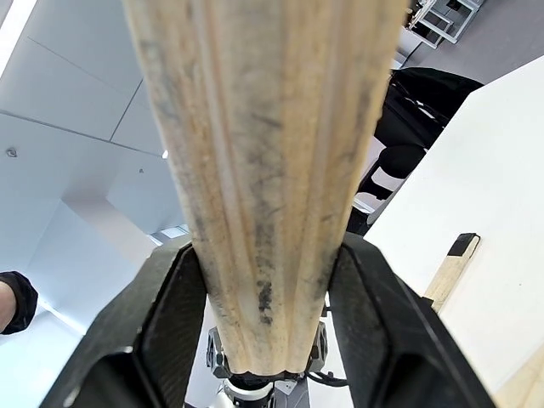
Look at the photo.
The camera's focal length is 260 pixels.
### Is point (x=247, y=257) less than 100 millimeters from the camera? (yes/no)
Yes.

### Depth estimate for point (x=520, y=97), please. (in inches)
The camera is 17 inches from point (x=520, y=97).

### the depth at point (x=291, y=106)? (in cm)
Its depth is about 5 centimeters.

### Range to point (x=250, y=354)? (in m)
That's 0.11 meters.

